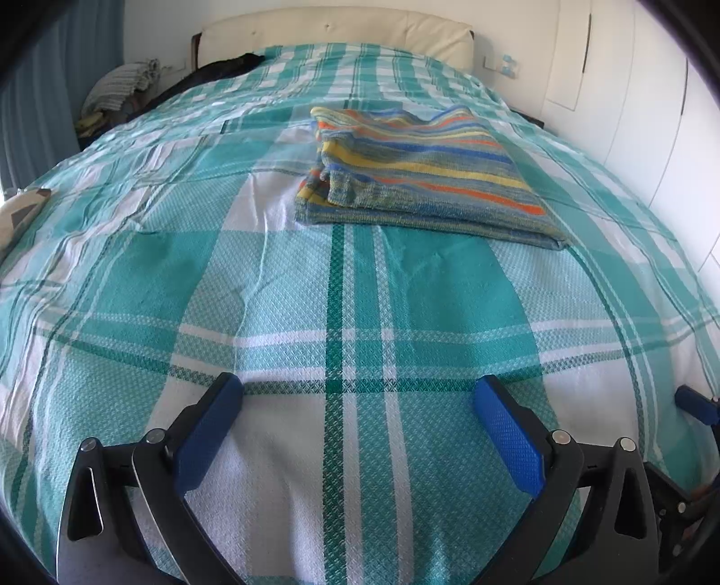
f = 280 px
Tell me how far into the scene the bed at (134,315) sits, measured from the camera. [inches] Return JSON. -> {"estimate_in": 4.3}
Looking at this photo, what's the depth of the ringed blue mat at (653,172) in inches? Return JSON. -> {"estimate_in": null}
